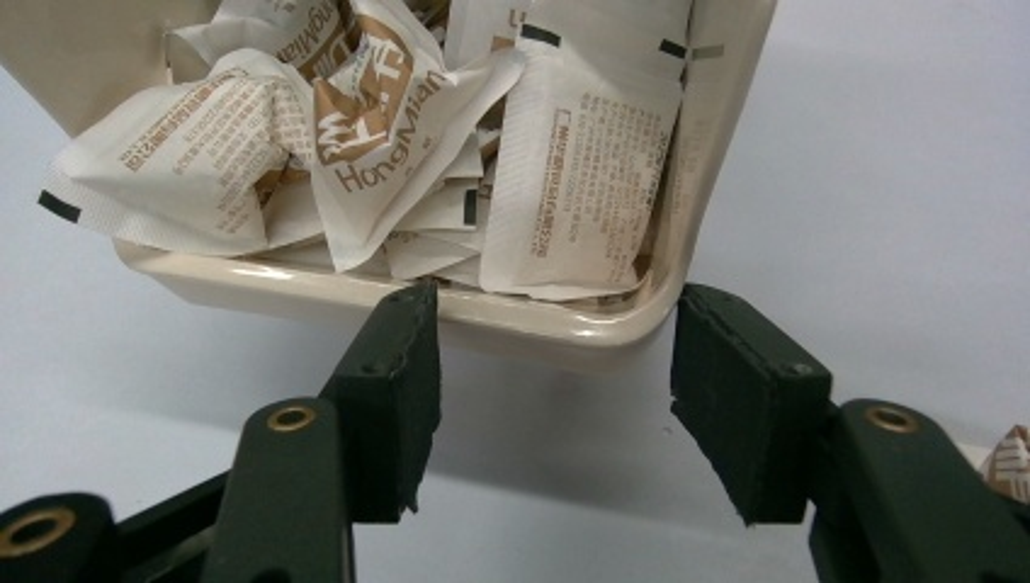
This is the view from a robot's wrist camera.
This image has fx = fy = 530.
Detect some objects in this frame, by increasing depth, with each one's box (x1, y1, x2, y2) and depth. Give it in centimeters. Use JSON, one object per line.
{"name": "white snack packet", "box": [39, 51, 321, 255], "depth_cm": 11.0}
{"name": "white snack packet", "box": [313, 0, 522, 272], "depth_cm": 11.3}
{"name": "white snack packet", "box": [481, 0, 685, 301], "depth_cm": 12.4}
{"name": "white snack packet", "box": [396, 177, 479, 231], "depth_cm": 12.7}
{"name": "white snack packet", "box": [384, 233, 479, 279], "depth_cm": 13.0}
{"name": "white snack packet", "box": [168, 0, 360, 80], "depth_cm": 13.2}

